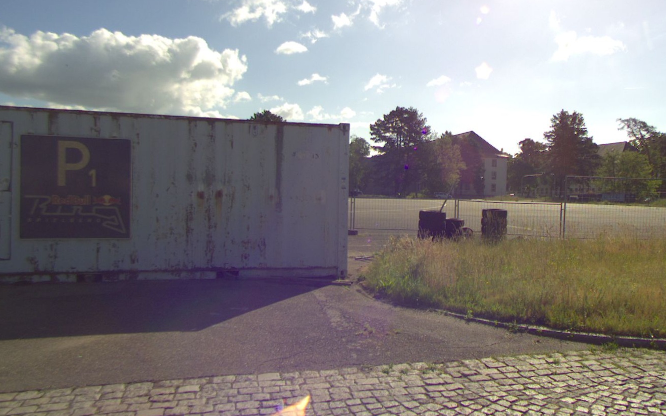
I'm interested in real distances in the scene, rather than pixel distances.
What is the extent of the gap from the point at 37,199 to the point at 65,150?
2.64ft

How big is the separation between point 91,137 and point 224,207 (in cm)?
219

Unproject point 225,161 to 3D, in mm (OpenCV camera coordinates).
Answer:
(-1744, -734, 8427)

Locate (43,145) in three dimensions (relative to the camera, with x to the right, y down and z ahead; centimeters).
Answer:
(-428, -90, 792)

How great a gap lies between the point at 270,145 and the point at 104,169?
2538mm

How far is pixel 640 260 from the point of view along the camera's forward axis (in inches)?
367

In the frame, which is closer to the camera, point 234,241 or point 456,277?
point 456,277

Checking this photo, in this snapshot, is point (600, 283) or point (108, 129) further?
point (108, 129)

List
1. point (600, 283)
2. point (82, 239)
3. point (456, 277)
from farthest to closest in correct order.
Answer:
point (82, 239) > point (456, 277) > point (600, 283)

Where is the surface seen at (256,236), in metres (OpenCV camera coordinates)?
(-1.26, 0.46, 8.57)

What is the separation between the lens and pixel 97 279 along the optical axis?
8222 millimetres

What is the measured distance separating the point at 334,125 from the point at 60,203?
171 inches

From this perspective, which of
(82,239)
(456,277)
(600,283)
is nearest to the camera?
(600,283)

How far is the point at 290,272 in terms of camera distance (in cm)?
866

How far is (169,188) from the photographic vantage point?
8265 millimetres

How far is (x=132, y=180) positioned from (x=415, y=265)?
15.2ft

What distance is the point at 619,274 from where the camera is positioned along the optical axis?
25.4ft

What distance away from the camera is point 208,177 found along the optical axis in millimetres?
8344

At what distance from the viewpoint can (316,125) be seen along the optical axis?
8643 millimetres

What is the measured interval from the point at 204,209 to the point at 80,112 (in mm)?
2276

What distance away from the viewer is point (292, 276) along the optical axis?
328 inches

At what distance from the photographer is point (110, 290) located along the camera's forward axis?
736cm

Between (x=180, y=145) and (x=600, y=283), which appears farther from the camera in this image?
(x=180, y=145)
